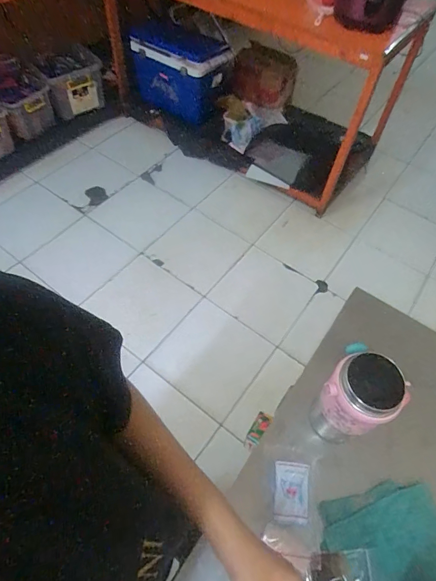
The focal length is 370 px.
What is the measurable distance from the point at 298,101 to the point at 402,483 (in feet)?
8.113

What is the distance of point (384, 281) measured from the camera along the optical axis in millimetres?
1929

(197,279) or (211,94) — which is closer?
(197,279)

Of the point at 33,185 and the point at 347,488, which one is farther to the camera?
the point at 33,185

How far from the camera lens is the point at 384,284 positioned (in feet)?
6.285

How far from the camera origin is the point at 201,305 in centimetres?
179.3

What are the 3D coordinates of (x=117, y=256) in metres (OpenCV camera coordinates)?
(-0.540, -0.185, 2.023)

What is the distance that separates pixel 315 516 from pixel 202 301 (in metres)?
1.267

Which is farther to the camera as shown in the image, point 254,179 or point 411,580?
point 254,179

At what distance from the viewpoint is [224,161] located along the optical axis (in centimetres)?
230.4

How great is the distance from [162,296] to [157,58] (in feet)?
4.415

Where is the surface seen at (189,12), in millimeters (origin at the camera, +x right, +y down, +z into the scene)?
(-129, -1274, 1646)

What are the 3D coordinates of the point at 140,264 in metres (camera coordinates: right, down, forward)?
(-0.394, -0.131, 1.901)

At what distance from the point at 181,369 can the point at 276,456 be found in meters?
1.038

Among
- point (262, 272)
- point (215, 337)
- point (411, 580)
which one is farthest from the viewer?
point (262, 272)

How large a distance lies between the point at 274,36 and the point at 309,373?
1.816m

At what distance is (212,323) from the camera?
1754 mm

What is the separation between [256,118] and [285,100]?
21.8cm

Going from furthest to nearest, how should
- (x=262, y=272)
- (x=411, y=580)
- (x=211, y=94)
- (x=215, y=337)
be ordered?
(x=211, y=94) → (x=262, y=272) → (x=215, y=337) → (x=411, y=580)

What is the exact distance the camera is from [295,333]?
71.75 inches

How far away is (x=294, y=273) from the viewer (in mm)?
1974

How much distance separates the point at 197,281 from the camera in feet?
6.099

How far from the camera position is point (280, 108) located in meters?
2.374
